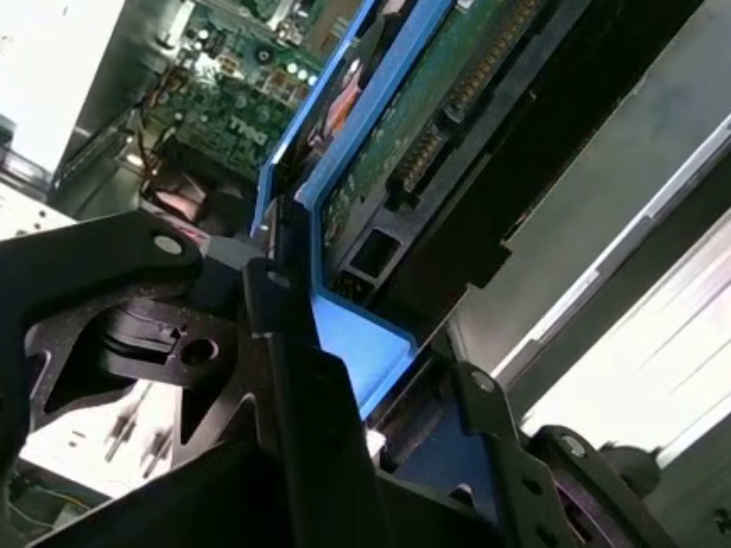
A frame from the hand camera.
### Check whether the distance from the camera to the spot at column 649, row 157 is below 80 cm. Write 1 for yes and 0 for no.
1

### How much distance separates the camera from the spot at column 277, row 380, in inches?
3.5

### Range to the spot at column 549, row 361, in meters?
0.334

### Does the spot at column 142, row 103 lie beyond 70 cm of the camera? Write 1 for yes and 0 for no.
0

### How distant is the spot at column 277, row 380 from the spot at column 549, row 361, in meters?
0.267

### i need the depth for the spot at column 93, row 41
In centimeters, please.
27.1

